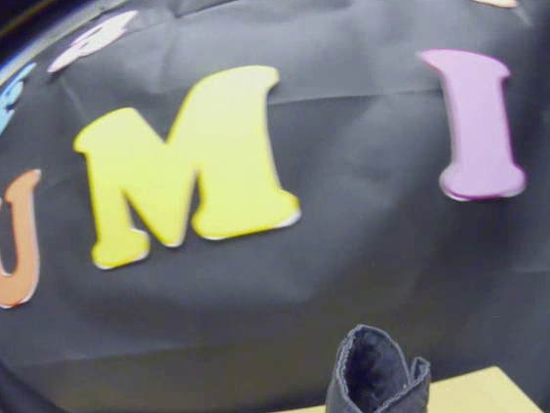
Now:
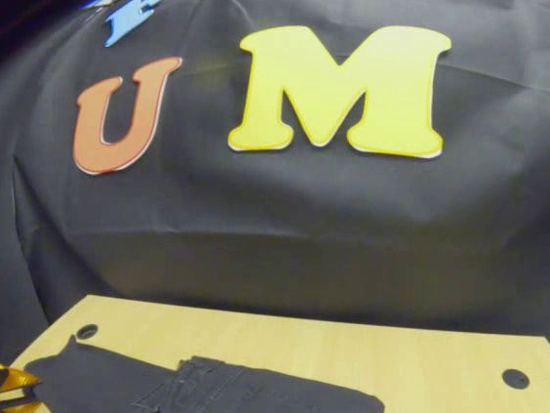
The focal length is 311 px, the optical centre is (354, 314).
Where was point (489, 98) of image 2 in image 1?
[336, 125]
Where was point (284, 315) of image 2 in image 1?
out of view
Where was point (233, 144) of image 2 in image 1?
[99, 262]
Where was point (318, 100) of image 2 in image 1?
[156, 193]
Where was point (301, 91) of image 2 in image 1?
[138, 187]
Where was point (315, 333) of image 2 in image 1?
out of view
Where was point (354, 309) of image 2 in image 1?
[277, 395]
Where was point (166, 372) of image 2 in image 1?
out of view
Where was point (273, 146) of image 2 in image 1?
[133, 258]
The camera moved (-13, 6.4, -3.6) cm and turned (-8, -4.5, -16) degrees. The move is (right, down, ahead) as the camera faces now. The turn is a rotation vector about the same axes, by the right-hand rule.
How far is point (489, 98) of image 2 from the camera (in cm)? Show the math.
Same point in image 1: (336, 125)
Lens distortion: too large to triangulate
Depth by eye ≈ 34.4 cm
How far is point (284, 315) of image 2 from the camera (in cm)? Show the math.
Same point in image 1: out of view, so can't triangulate
Depth by eye ≈ 63.1 cm
